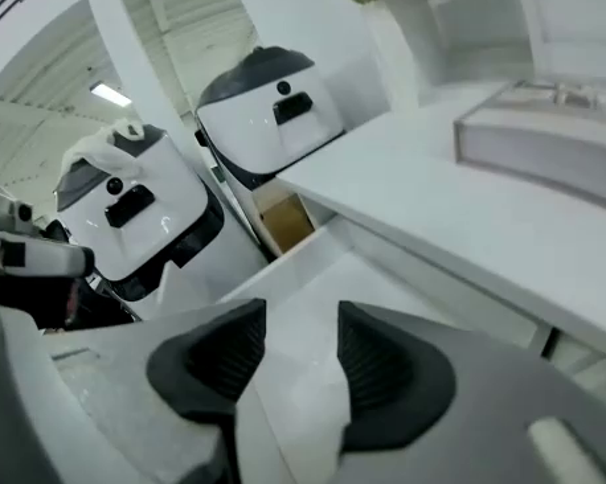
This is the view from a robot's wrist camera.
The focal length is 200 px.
Of the drawer floor @ (314, 290) and the surface at (297, 64), which sits deeper in the scene?
The surface at (297, 64).
Of the surface at (310, 288) and the surface at (201, 265), which sits deeper in the scene?
The surface at (201, 265).
Of the surface at (289, 29) and the surface at (282, 232), which sits deeper in the scene?
The surface at (289, 29).
Let me know the depth of the surface at (383, 82).
About 29 cm.
What is the true 3D distance from the surface at (289, 29) to the drawer floor @ (314, 290)?
About 131 cm.
Camera-to-surface at (302, 296) range?
About 39 cm.
